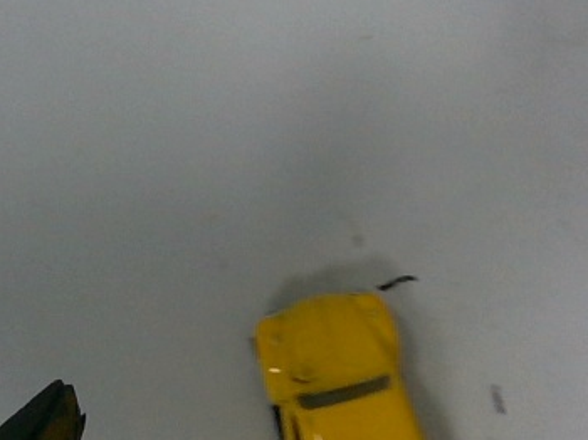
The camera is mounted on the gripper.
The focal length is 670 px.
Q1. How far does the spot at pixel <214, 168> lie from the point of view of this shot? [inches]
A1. The spot at pixel <214, 168> sits about 10.3 in away.

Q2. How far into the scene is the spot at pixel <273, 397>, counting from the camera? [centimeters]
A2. I'd say 20.7 cm.

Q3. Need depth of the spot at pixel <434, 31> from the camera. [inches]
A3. About 11.7 in from the camera.

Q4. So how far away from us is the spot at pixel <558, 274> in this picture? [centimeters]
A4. Estimated at 25.3 cm.

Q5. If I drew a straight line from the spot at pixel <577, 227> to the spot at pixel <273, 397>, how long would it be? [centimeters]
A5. 13.8 cm or so.

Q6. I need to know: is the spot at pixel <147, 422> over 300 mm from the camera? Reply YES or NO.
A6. NO

